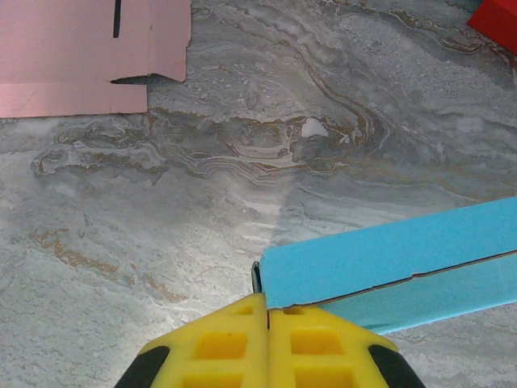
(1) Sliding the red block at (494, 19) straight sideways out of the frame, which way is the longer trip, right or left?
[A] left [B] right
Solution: [A]
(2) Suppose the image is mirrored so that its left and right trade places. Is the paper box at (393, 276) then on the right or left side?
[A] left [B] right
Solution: [A]
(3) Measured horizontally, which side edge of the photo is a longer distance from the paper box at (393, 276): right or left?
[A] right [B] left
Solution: [B]
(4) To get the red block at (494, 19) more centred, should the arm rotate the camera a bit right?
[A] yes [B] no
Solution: [A]
